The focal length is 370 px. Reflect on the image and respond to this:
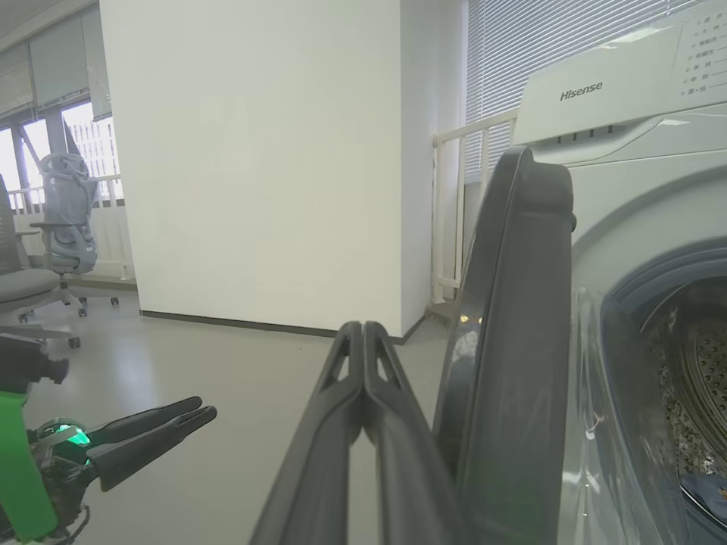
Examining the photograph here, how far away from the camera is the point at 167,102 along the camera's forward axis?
196.4 centimetres

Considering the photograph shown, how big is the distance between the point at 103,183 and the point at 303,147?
78.74 inches

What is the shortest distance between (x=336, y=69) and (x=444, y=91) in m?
0.611

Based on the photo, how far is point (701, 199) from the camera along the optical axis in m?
0.322

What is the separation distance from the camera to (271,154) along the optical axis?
1.822m

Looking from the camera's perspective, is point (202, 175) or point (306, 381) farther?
point (202, 175)

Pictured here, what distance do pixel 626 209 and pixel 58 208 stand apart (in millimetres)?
2618

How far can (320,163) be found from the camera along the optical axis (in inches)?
68.86

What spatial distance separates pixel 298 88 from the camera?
5.590ft

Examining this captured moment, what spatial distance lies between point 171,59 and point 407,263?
5.442 ft

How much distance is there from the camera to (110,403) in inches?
50.38

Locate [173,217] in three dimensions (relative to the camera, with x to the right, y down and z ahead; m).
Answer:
(-1.121, -0.322, 2.119)

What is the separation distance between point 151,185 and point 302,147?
3.403 ft

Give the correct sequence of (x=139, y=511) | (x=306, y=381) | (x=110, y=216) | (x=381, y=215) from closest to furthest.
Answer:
(x=139, y=511) → (x=306, y=381) → (x=381, y=215) → (x=110, y=216)

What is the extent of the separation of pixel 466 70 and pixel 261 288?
5.160 feet

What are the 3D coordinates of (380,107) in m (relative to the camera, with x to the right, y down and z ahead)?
(0.074, -0.725, 1.618)

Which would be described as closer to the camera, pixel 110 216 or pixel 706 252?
pixel 706 252

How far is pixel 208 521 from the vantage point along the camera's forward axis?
772 millimetres

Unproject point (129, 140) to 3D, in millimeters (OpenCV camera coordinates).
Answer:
(-1385, -784, 2104)

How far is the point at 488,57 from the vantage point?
175.2 centimetres

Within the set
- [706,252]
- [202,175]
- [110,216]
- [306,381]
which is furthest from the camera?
[110,216]

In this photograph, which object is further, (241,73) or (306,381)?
(241,73)

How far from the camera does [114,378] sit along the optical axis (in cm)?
148.4
